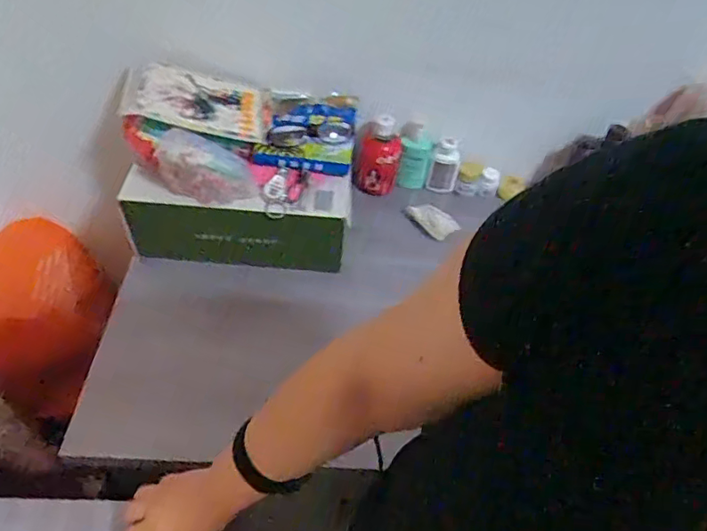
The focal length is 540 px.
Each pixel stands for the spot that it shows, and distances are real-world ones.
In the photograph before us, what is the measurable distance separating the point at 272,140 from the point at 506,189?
0.414 metres

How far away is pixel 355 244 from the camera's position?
2.926 ft

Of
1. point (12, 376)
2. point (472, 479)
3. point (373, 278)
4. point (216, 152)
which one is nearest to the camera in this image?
point (472, 479)

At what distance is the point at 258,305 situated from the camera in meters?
0.811

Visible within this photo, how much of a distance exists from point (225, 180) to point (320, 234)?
15.5 cm

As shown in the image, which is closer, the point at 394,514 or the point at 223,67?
the point at 394,514

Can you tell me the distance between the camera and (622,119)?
91.5 centimetres

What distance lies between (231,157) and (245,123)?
0.276 feet

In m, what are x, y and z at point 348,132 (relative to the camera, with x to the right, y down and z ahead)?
(-0.008, -0.204, 0.835)

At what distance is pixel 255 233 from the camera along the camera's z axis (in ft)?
2.622

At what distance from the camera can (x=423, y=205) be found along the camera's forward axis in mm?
943

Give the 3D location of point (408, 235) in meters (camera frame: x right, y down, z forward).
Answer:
(0.091, -0.050, 0.910)

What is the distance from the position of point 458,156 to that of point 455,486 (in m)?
0.628

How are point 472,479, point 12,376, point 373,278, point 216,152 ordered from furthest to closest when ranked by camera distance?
point 12,376
point 373,278
point 216,152
point 472,479

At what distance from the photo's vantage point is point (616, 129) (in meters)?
0.872

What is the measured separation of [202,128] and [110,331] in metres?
0.314

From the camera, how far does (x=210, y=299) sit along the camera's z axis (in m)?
0.795

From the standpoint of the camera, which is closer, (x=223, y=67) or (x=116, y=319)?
(x=116, y=319)

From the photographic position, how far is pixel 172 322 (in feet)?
2.596

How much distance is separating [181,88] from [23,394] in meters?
0.576

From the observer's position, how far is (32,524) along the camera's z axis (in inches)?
23.06

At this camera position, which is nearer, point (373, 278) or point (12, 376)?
point (373, 278)

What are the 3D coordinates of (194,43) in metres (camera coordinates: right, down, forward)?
(-0.243, -0.339, 0.831)
